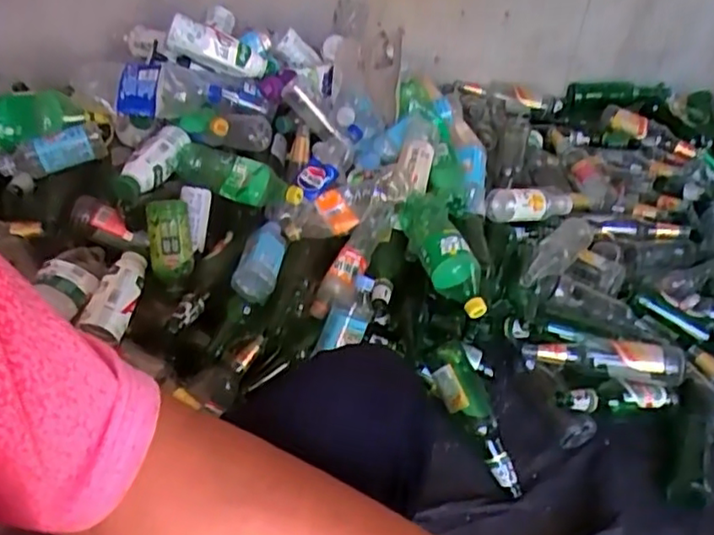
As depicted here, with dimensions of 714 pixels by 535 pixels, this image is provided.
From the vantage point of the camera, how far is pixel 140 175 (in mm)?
1032

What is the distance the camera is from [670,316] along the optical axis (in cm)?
119.9

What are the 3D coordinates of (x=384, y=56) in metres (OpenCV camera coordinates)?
(0.057, -0.440, 1.332)

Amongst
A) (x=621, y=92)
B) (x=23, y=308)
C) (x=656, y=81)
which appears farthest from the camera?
(x=656, y=81)

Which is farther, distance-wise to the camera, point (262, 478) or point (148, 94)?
point (148, 94)

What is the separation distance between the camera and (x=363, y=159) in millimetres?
1181

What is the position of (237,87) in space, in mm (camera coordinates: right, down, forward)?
(-219, -331, 1171)

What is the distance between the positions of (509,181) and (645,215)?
31.1 cm

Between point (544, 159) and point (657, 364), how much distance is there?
63.9 centimetres

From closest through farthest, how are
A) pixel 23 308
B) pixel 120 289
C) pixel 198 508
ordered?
1. pixel 23 308
2. pixel 198 508
3. pixel 120 289

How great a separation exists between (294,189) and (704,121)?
118.2cm

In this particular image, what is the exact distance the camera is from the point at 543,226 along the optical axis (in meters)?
1.285

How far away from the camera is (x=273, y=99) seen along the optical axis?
1189 millimetres

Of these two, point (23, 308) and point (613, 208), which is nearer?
point (23, 308)

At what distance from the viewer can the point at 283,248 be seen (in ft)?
3.489

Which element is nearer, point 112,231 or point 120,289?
point 120,289

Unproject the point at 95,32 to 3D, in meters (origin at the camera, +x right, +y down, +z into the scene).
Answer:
(-0.529, -0.476, 1.289)

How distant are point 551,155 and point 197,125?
0.845 m

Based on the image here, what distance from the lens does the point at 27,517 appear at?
1.029ft

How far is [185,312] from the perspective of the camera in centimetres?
94.8

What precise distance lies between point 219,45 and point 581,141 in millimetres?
902

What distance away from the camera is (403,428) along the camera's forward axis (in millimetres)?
478

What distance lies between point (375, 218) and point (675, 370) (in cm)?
56.5
